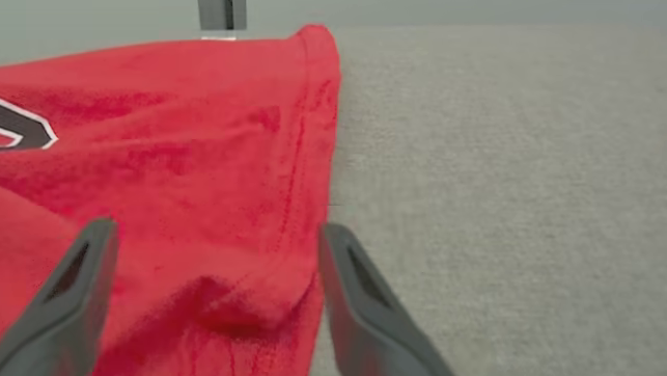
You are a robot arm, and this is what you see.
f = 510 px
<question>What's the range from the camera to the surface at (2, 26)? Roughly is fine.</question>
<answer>65 centimeters.</answer>
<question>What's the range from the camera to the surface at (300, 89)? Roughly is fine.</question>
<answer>25 centimeters.</answer>
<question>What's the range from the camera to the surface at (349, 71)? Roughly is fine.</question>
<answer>32 centimeters.</answer>
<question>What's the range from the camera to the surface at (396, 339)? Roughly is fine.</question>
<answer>8 centimeters.</answer>
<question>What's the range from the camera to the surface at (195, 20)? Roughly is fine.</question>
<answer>68 centimeters.</answer>
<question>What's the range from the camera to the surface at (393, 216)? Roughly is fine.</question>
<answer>21 centimeters.</answer>
